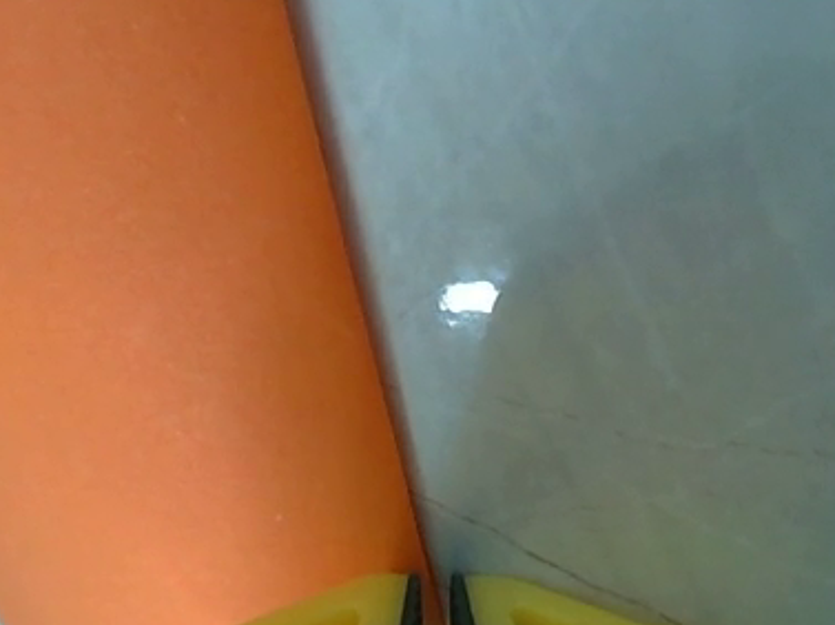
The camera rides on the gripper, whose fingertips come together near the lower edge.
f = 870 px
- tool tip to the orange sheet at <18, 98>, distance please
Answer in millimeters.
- 66mm.
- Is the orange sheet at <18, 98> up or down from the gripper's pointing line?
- Up.
